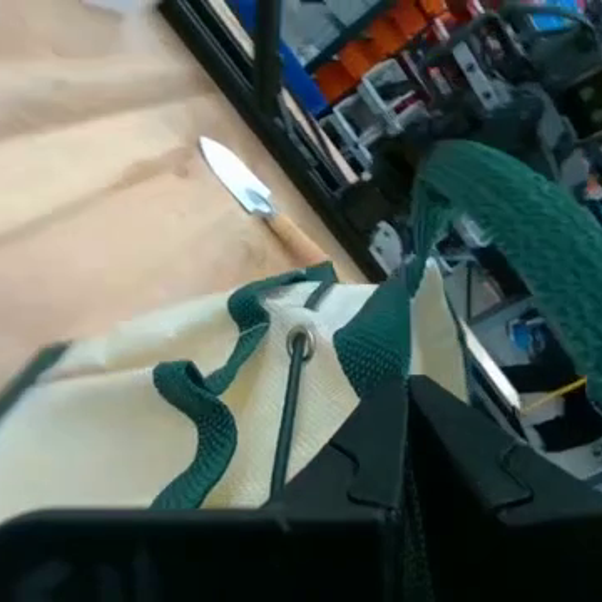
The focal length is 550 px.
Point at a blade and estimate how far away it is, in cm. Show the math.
Location: (251, 193)
Opposite edges: (201, 137), (269, 213)
Size in pixels = sqrt((269 - 201)^2 + (213 - 137)^2) = 102 px
True size ≈ 8.0 cm
Depth = focal length * true size / size in pixels = 550 * 8.0 / 102 = 43.1 cm
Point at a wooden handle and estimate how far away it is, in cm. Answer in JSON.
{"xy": [306, 251], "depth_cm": 46.3}
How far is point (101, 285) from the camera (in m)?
0.278
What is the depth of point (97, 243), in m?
0.291
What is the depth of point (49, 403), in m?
0.215
